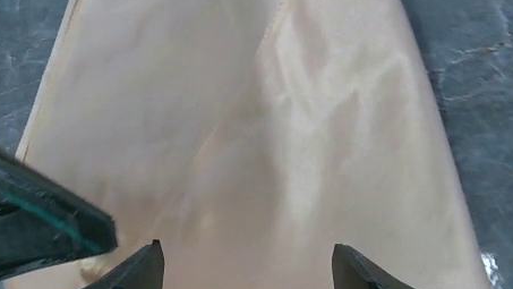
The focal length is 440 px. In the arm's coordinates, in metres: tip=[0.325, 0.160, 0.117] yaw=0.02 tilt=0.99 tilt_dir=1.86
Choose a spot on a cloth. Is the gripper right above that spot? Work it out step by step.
Cloth: pixel (236, 96)
Spot straight below the gripper: (317, 243)
Offset right in the image ≈ -0.047 m
Offset up in the image ≈ 0.086 m
Image right, in the arm's axes = (cos(yaw), sin(yaw)) = (cos(0.02), sin(0.02)) = (1.000, 0.020)
Image up, in the arm's axes = (-sin(yaw), cos(yaw)) = (-0.020, 1.000)
Move = offset right * image right + offset up * image up = -0.047 * (1.000, 0.020) + 0.086 * (-0.020, 1.000) = (-0.049, 0.085) m
Goal = tip + move = (0.325, 0.160) + (-0.049, 0.085) = (0.276, 0.245) m
Distance to move = sqrt((-0.049)^2 + 0.085^2) = 0.098 m
Lined up (within 0.02 m)? 0.098 >= 0.02, so no
